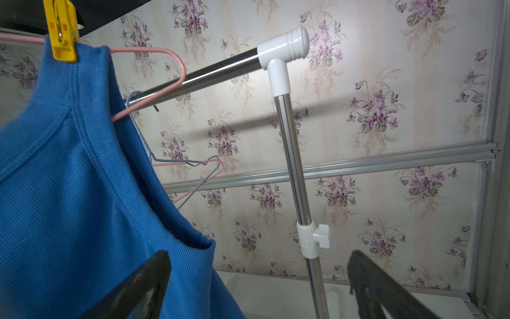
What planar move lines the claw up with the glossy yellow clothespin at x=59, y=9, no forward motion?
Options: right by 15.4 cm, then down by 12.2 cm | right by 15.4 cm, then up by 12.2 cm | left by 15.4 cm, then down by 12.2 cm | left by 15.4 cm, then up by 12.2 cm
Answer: left by 15.4 cm, then up by 12.2 cm
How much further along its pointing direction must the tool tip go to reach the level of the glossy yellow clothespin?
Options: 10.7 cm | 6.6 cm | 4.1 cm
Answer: 10.7 cm
